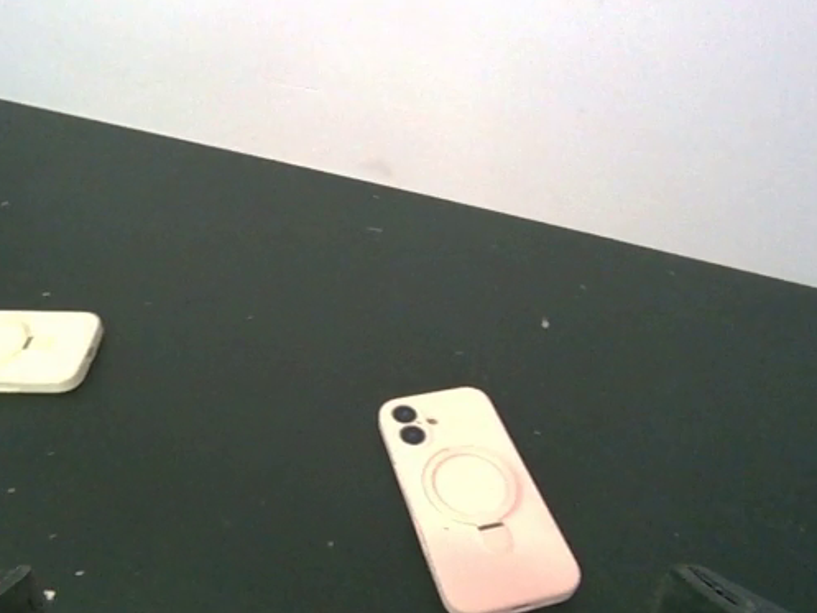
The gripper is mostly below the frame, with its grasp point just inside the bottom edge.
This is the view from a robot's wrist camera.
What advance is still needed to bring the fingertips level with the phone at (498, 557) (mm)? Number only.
198

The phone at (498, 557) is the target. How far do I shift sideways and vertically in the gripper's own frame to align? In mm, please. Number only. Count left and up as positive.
-84, -166

